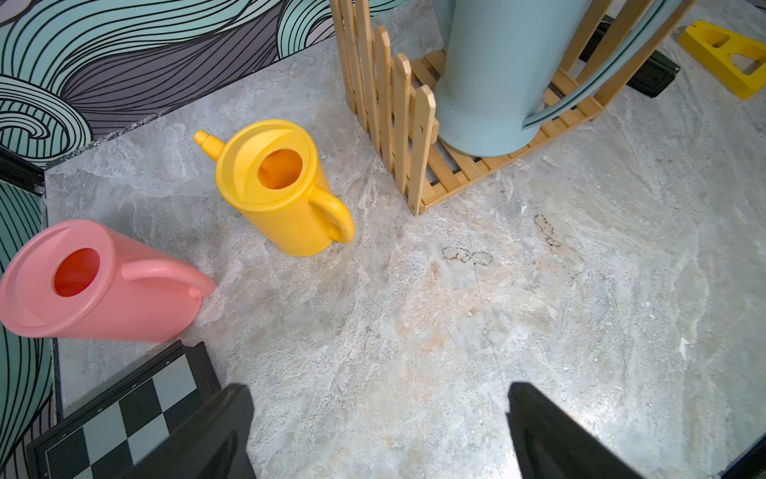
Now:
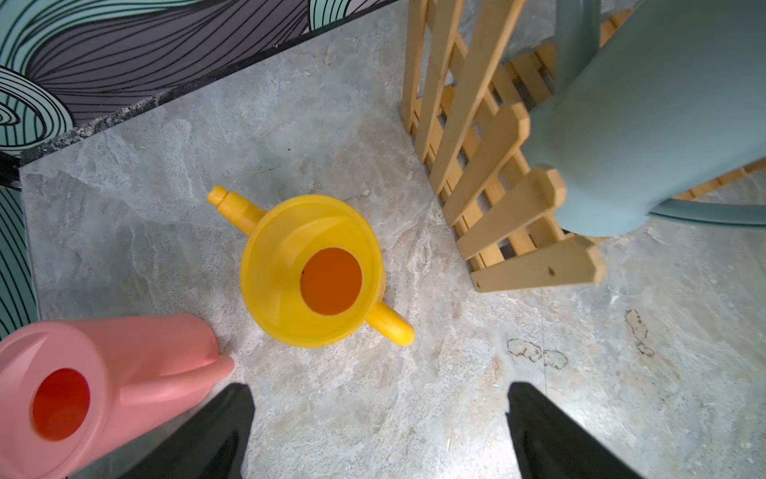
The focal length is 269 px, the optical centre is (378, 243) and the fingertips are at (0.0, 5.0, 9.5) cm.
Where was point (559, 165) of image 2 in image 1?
[454, 103]
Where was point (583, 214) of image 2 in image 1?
[478, 134]
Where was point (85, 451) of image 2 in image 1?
[92, 303]
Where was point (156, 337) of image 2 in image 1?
[151, 248]
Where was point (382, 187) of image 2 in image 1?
[335, 152]
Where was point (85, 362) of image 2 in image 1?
[98, 241]
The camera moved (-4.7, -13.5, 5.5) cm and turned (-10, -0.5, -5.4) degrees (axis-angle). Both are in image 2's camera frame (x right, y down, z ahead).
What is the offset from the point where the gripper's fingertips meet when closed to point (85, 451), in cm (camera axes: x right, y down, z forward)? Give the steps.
In image 1: (92, 303)
Lens distortion: small
Without the rotation = (92, 303) rotated by (10, 0.5, 5.4) degrees = (99, 229)
Shift in y = 229 − 451 = -222 px
Pixels from centre = 229 − 243 = -14 px
Depth = (focal length × move down − pixels from centre × move ahead) / shift = (269 × (-13.5) − (-14) × 5.5) / (-222) = (-3631.5 − (-77)) / (-222) = -3554.5 / (-222) = 16.0 cm
Right of the camera ≈ -17.5 cm
Down from the camera ≈ 11.7 cm
From the fingertips = (right, down, depth) − fingertips = (-17.5, 11.7, 16.0) − (0.0, 5.0, 9.5) = (-17.5, 6.7, 6.5) cm
Between the fingers? no
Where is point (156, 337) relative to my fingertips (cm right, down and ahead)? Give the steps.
In image 1: (151, 248)
Lens distortion: small
Without the rotation = (151, 248) rotated by (10, 0.5, 5.4) degrees = (153, 179)
Shift in y = 179 − 337 = -158 px
Pixels from centre = 179 − 243 = -64 px
Depth = (focal length × move down − pixels from centre × move ahead) / shift = (269 × (-13.5) − (-64) × 5.5) / (-158) = (-3631.5 − (-352)) / (-158) = -3279.5 / (-158) = 20.8 cm
Right of the camera ≈ -17.2 cm
Down from the camera ≈ 6.8 cm
From the fingertips = (right, down, depth) − fingertips = (-17.2, 6.8, 20.8) − (0.0, 5.0, 9.5) = (-17.2, 1.8, 11.3) cm
Between the fingers? no
